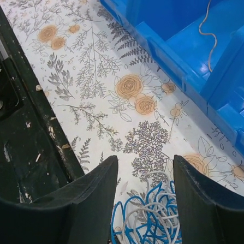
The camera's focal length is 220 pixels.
[request] Side of the flowered cloth near (97, 98) with respect to the end effector: left or right? Reply in plain English.
[reply] To grasp the flowered cloth near (97, 98), the jaws have to slide left.
[request] In gripper-forward terms, how far away is the flowered cloth near (97, 98) from the tips in centimeters? Reply in plain English.
[reply] The approach-axis offset between the TCP and the flowered cloth near (97, 98) is 15.7 centimeters.
[request] How far apart are the fingertips and the blue tray near (228, 71) in centimeters? Reply in plain English.
[reply] The gap from the gripper tips to the blue tray near (228, 71) is around 10.4 centimeters.
